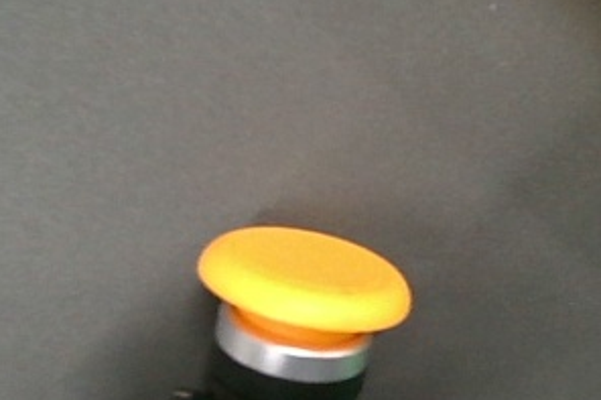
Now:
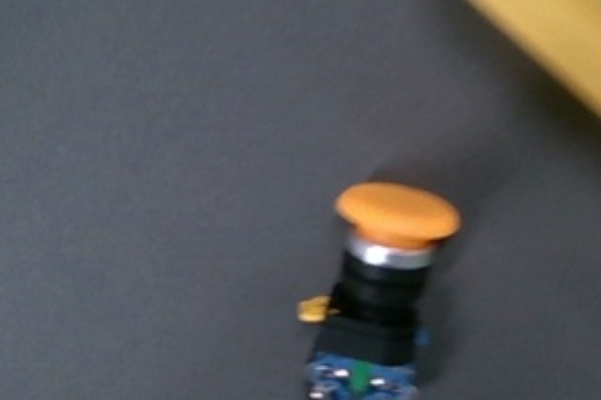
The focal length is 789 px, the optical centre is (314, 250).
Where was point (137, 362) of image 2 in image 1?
out of view
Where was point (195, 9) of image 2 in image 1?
out of view
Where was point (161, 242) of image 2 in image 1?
out of view
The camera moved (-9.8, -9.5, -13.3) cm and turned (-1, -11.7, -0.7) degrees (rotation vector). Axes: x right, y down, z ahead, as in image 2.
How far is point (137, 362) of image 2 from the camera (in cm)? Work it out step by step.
In image 1: out of view, so can't triangulate
Depth by eye ≈ 30.0 cm
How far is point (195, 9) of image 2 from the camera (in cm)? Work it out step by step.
In image 1: out of view, so can't triangulate
Depth by eye ≈ 26.2 cm
